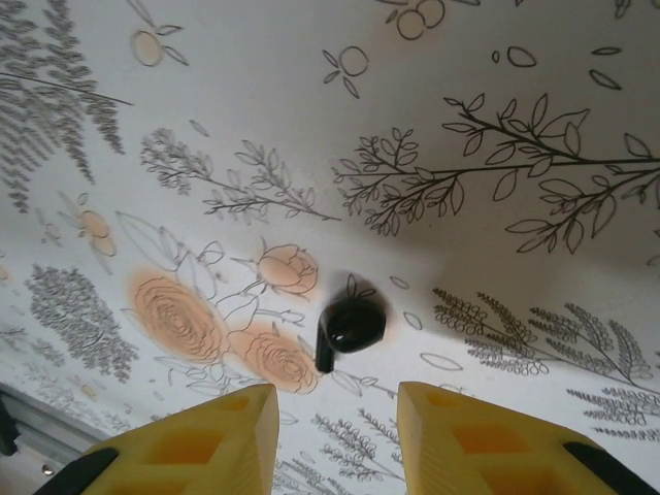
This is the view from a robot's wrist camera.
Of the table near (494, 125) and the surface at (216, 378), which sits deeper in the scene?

surface at (216, 378)

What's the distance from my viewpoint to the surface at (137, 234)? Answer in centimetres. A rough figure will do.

13

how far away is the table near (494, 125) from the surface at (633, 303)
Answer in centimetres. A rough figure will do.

5

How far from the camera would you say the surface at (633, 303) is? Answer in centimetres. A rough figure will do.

8

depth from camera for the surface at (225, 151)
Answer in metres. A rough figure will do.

0.10

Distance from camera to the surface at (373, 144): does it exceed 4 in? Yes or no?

no

